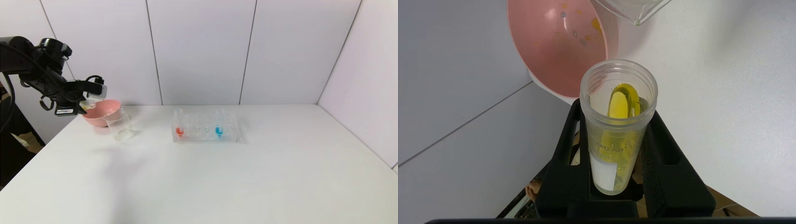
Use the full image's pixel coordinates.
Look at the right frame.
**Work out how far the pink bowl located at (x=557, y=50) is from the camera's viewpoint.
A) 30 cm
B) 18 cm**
A

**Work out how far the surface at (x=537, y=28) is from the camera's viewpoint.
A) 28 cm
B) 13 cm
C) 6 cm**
A

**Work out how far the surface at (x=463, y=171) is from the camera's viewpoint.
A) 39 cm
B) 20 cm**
A

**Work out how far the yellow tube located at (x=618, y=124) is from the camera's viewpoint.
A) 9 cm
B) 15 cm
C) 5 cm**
A

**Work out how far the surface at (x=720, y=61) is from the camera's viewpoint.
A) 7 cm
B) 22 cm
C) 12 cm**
B

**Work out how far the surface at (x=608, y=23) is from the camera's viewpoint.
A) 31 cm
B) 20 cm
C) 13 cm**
B

